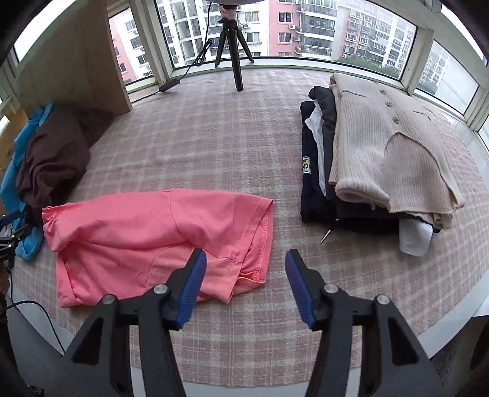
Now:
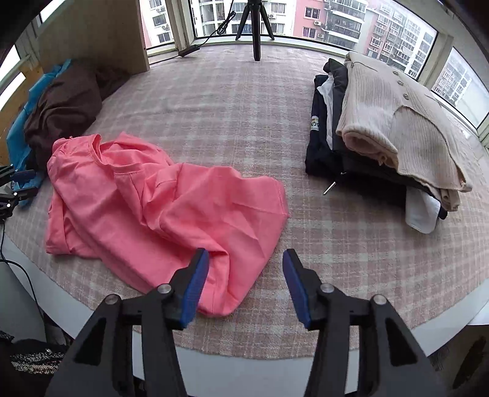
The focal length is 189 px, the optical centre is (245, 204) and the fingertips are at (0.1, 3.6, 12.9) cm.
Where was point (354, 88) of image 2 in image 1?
[344, 128]
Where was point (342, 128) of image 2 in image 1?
[335, 181]
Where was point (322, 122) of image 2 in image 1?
[314, 163]
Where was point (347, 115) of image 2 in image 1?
[339, 166]
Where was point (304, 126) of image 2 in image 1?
[296, 168]
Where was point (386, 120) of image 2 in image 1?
[378, 163]
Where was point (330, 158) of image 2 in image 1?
[324, 206]
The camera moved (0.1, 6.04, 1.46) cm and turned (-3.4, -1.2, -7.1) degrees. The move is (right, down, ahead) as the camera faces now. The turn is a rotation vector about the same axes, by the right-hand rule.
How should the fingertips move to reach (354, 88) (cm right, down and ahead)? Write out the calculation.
Same point in image 1: (344, 128)
Lens distortion: too large to triangulate
Estimated depth ≈ 19.6 cm
Right of the camera ≈ 15.5 cm
Down from the camera ≈ -16.4 cm
From the fingertips = (right, down, depth) - fingertips = (15.5, -16.4, 19.6) - (0.1, 3.6, 12.9) = (15.4, -20.0, 6.7) cm
Would closing now pinch that exact spot? no
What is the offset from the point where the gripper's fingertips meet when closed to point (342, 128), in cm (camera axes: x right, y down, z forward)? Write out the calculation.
Same point in image 1: (335, 181)
Lens distortion: too large to triangulate
Estimated depth ≈ 18.7 cm
Right of the camera ≈ 11.4 cm
Down from the camera ≈ -8.9 cm
From the fingertips = (right, down, depth) - fingertips = (11.4, -8.9, 18.7) - (0.1, 3.6, 12.9) = (11.3, -12.5, 5.8) cm
Would closing now pinch that exact spot? no
